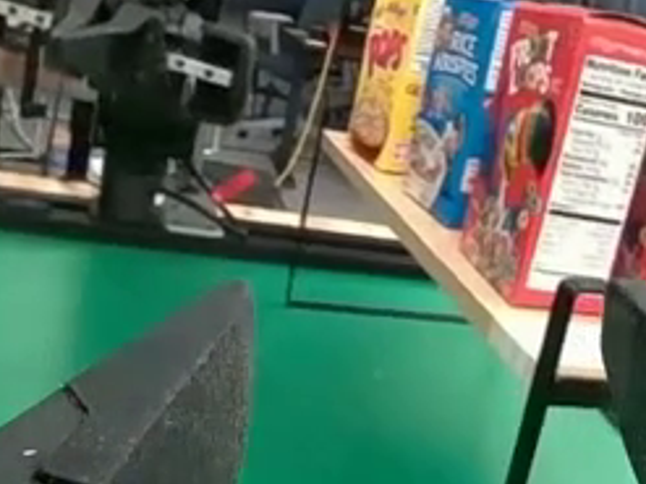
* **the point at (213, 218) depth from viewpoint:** 77.9 cm.
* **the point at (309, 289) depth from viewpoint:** 71.0 cm.
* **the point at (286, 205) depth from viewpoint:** 83.7 cm.
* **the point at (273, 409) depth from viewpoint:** 51.0 cm.
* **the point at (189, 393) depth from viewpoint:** 7.8 cm.
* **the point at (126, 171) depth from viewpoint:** 72.1 cm.
